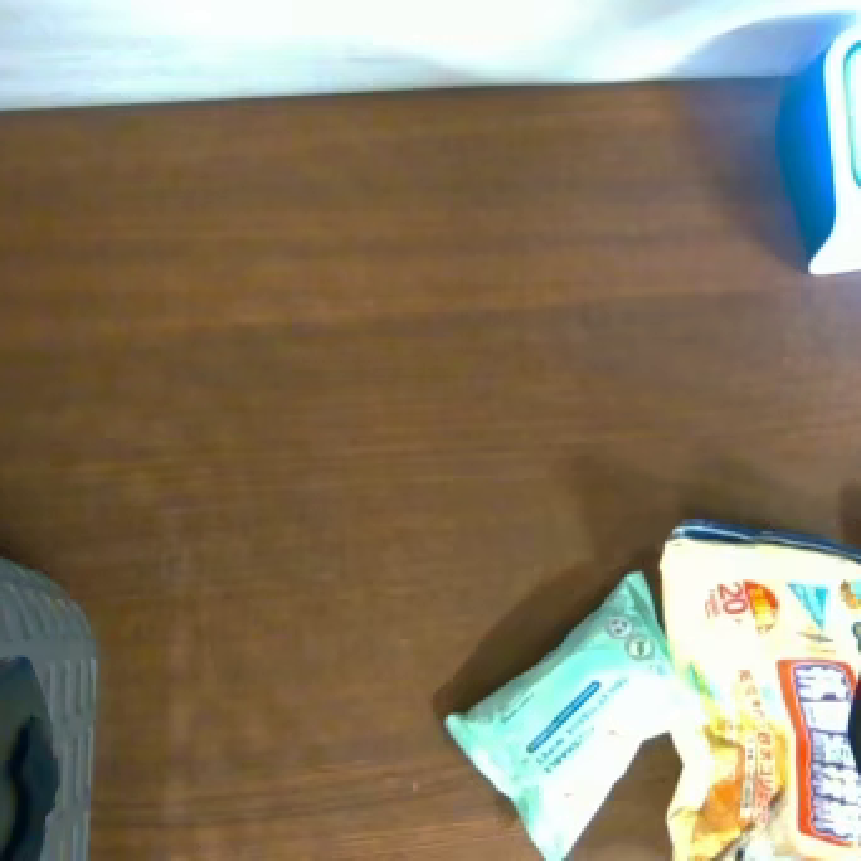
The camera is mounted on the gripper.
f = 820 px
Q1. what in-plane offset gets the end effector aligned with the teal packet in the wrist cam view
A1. 47 mm right / 258 mm down

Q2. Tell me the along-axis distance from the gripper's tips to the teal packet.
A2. 227 mm

